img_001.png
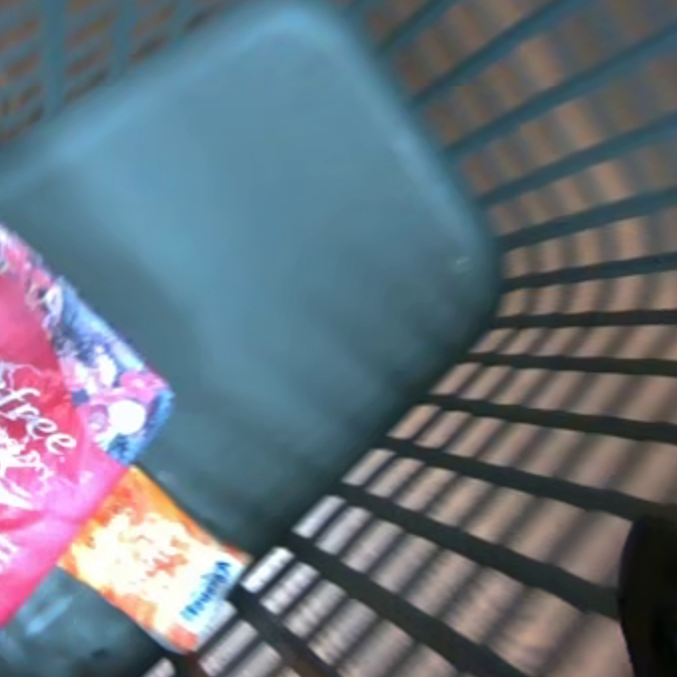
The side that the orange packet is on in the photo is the left.
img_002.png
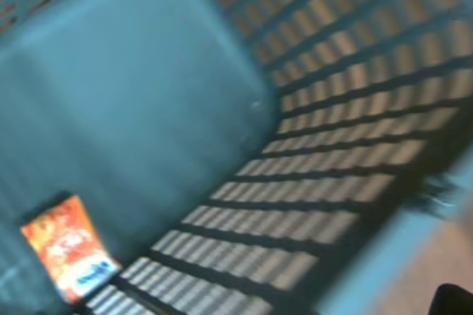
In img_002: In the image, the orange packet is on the left.
